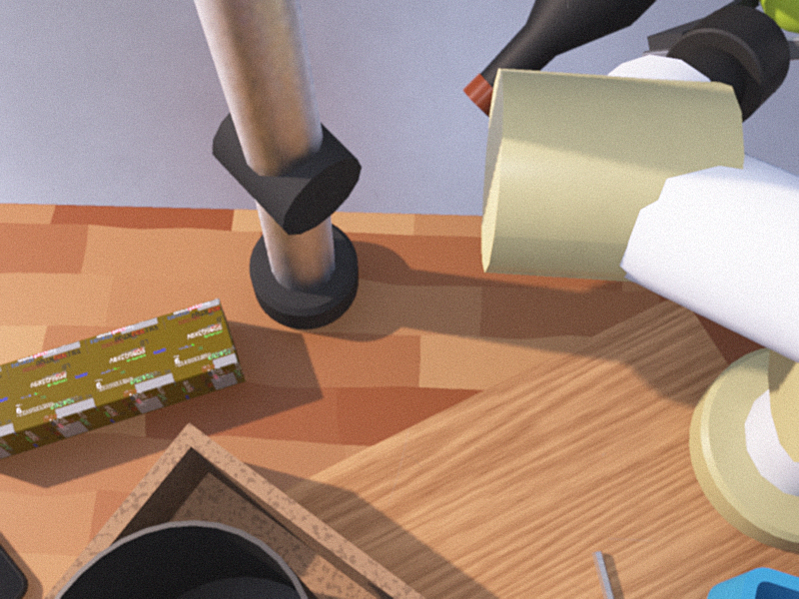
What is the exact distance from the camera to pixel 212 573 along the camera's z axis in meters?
0.649

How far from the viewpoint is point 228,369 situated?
0.694 m

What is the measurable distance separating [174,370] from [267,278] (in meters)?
0.091

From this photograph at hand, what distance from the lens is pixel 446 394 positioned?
0.727 meters

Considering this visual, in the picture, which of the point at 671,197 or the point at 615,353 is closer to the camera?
the point at 671,197

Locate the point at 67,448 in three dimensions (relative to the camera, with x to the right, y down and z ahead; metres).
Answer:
(-0.227, 0.102, 0.707)

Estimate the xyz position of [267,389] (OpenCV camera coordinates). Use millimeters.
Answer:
(-93, 64, 725)

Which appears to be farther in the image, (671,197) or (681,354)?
(681,354)

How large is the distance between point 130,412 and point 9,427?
78 millimetres

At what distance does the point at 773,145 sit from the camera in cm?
150.3

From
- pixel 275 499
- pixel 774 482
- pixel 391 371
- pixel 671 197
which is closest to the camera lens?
pixel 671 197

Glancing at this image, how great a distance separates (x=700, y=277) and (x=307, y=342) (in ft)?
1.104

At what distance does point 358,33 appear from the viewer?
1562 mm

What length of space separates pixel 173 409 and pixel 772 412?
39.2 cm

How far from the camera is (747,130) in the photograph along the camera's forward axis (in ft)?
4.961

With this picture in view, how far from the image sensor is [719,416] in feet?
2.253

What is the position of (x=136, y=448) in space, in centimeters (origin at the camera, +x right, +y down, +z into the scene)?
(-18.0, 10.2, 70.8)

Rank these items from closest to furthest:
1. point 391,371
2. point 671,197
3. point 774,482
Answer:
point 671,197 < point 774,482 < point 391,371

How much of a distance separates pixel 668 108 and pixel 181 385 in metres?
0.373

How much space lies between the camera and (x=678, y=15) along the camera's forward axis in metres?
1.587

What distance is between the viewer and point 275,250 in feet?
2.174

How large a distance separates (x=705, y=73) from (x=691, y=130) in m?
0.110

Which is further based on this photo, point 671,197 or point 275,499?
point 275,499
